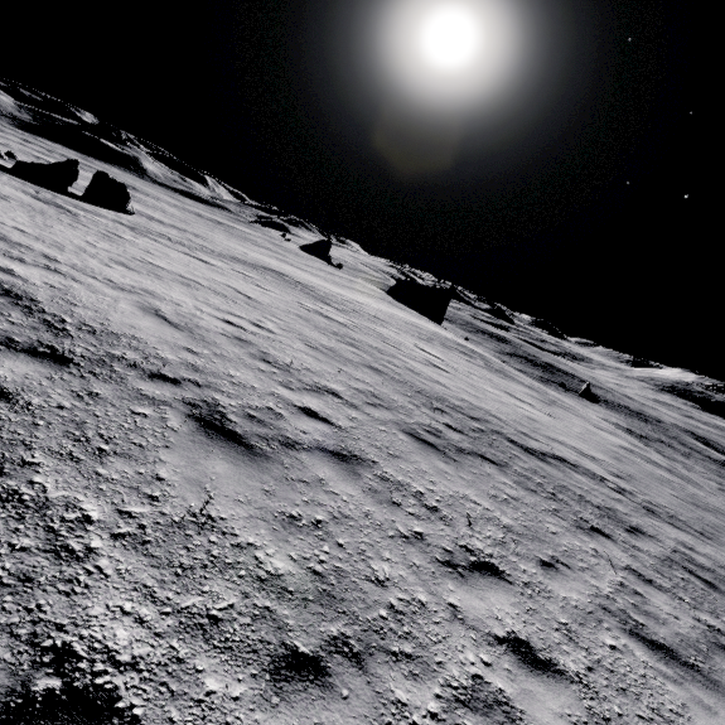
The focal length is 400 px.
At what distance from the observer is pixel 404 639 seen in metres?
3.34

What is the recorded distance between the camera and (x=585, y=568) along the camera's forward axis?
6064 mm

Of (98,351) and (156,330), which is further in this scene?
(156,330)

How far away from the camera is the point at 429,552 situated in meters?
4.57

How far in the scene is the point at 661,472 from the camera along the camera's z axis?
18124mm

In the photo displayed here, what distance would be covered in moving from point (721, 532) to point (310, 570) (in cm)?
1458

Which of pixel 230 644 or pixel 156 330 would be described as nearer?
pixel 230 644

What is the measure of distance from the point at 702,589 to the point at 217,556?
855cm

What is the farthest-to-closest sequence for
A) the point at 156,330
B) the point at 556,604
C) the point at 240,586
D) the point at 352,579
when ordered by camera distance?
the point at 156,330, the point at 556,604, the point at 352,579, the point at 240,586

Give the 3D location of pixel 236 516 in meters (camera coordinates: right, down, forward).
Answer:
(-1.18, 1.43, 3.75)

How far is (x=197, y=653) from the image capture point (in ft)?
8.26

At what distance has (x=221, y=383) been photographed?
6.21m

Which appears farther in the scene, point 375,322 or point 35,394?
point 375,322

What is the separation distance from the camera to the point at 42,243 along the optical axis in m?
9.21

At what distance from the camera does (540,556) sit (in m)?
5.73

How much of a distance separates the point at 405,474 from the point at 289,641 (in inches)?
137

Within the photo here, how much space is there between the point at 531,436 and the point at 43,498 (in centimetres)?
1211

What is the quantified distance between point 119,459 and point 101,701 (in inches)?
82.1

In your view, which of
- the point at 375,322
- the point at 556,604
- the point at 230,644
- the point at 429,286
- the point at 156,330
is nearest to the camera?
the point at 230,644

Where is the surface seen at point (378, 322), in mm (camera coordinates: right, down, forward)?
(902, -2313, 23006)

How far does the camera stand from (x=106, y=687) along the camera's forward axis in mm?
2147

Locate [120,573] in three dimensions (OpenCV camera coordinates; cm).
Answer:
(-168, 145, 276)

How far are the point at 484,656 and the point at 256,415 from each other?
150 inches
